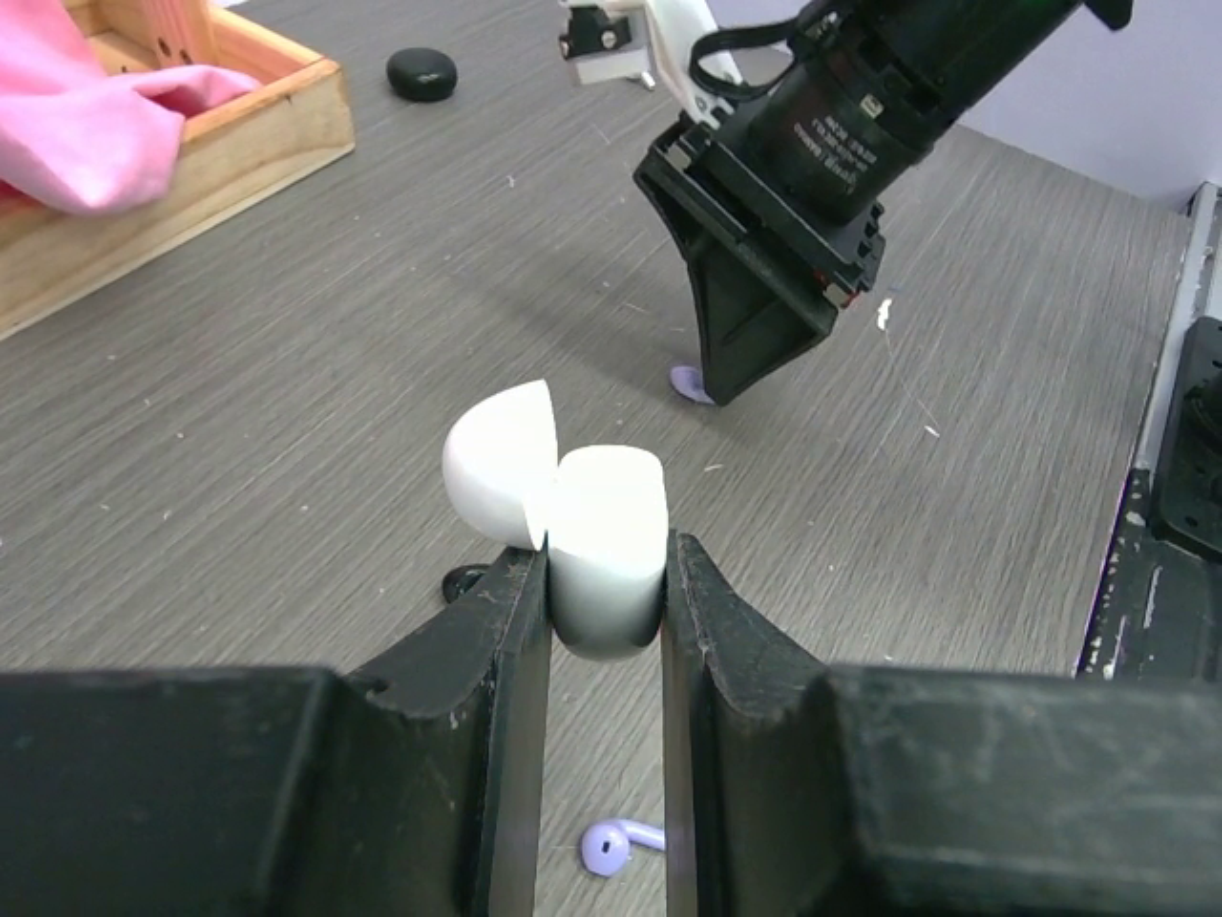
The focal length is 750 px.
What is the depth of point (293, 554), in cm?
29.9
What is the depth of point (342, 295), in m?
0.395
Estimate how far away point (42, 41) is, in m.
0.396
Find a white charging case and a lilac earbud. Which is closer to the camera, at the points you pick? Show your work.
White charging case: pixel (608, 535), depth ≈ 11.9 cm
Lilac earbud: pixel (617, 845), depth ≈ 24.2 cm
Depths: 11.9 < 24.2
Answer: white charging case
